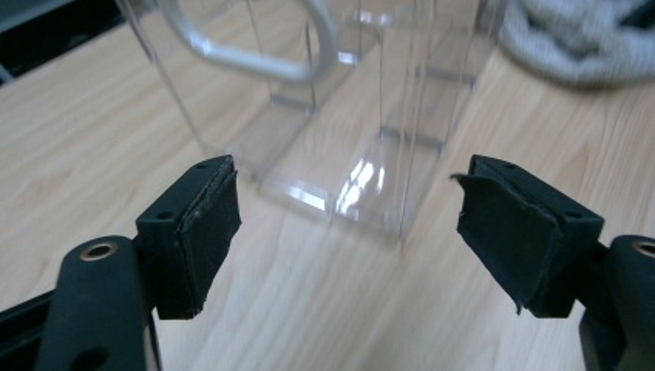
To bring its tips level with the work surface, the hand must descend 89 millimeters.
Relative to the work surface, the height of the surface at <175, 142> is 0 millimeters.
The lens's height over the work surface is 171 millimeters.
